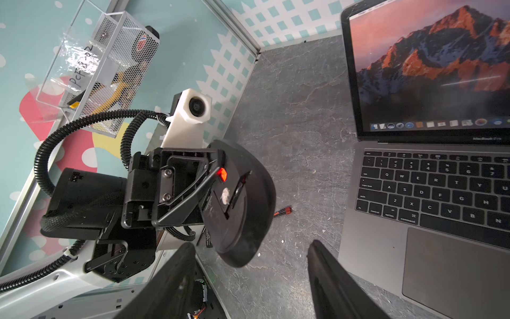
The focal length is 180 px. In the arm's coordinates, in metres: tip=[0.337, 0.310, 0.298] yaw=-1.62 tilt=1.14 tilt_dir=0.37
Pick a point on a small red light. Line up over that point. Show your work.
Small red light: at (222, 174)
Going straight down, the gripper lands at: (260, 256)
Gap right in the image ≈ -0.022 m
Gap up in the image ≈ 0.048 m
Image right, in the arm's axes = (cos(yaw), sin(yaw)) = (cos(-1.62), sin(-1.62)) = (-0.049, -0.999)
Image up, in the arm's axes = (-sin(yaw), cos(yaw)) = (0.999, -0.049)
Move = gap right × image right + gap up × image up = -0.022 × (-0.049, -0.999) + 0.048 × (0.999, -0.049) = (0.049, 0.020) m
New position = tip + move = (0.337, 0.310) + (0.049, 0.020) = (0.386, 0.330) m
Length of the move = √(0.049² + 0.020²) = 0.053 m
Lined up before the move (within 0.02 m)? 0.053 ≥ 0.02, so no
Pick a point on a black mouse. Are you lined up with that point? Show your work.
Black mouse: at (248, 193)
Going straight down, the gripper lands at: (260, 256)
Gap right in the image ≈ 0.004 m
Gap up in the image ≈ 0.029 m
Image right, in the arm's axes = (cos(yaw), sin(yaw)) = (cos(-1.62), sin(-1.62)) = (-0.049, -0.999)
Image up, in the arm's axes = (-sin(yaw), cos(yaw)) = (0.999, -0.049)
Move = gap right × image right + gap up × image up = 0.004 × (-0.049, -0.999) + 0.029 × (0.999, -0.049) = (0.029, -0.005) m
New position = tip + move = (0.337, 0.310) + (0.029, -0.005) = (0.366, 0.305) m
Length of the move = √(0.029² + (-0.005)²) = 0.029 m
Lined up (within 0.02 m)? 0.029 ≥ 0.02, so no
